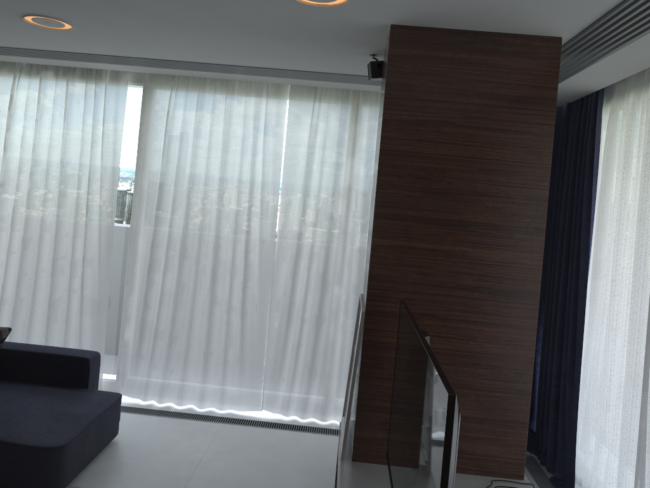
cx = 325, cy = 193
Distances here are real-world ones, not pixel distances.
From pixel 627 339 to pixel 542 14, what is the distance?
6.42 feet

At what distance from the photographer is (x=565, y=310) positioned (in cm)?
377

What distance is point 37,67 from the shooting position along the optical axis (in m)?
4.50

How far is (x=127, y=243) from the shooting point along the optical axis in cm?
454

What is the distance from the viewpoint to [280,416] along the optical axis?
4.34 meters

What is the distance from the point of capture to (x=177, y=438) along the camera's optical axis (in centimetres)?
380

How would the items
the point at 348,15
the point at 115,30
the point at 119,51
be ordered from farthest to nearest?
1. the point at 119,51
2. the point at 115,30
3. the point at 348,15

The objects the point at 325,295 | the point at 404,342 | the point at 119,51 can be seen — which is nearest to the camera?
the point at 404,342

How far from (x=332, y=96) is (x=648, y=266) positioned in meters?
2.42

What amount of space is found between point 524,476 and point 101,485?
2266 millimetres

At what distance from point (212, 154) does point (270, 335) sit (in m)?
1.47

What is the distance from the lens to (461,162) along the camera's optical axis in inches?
103

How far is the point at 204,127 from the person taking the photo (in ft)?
14.4

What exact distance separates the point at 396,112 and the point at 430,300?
2.92ft

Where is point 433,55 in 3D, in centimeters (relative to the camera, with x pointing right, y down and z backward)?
(51, -64, -262)

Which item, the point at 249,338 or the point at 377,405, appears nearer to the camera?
the point at 377,405

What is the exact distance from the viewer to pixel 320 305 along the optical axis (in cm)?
427

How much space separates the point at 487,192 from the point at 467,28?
76cm

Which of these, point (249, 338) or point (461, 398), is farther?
point (249, 338)

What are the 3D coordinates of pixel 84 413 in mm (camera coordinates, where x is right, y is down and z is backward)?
(-1436, 1311, -3343)

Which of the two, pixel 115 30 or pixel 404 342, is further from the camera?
pixel 115 30

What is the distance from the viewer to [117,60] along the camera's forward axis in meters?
3.96

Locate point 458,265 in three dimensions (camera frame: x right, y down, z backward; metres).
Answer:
(0.62, 0.33, -2.60)
